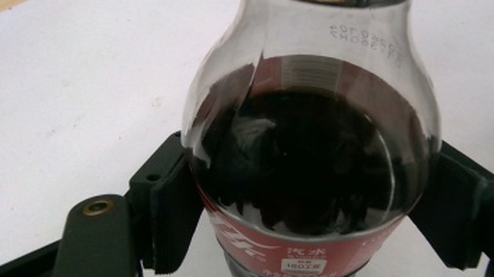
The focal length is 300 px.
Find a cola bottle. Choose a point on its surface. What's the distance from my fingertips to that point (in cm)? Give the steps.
Where the fingertips would meet: at (306, 161), depth ≈ 11.2 cm
Cola bottle: at (312, 141), depth ≈ 6.5 cm
Forward = object depth − fingertip depth = 6.5 − 11.2 = -4.7 cm
Right of the fingertips ≈ -0.3 cm
Down from the fingertips ≈ -0.7 cm
Total distance = √(forward² + right² + down²) = √((-4.7)² + (-0.3)² + (-0.7)²) = 4.8 cm
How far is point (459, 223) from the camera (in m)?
0.077
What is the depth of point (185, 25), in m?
0.292
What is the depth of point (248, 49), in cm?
6.5
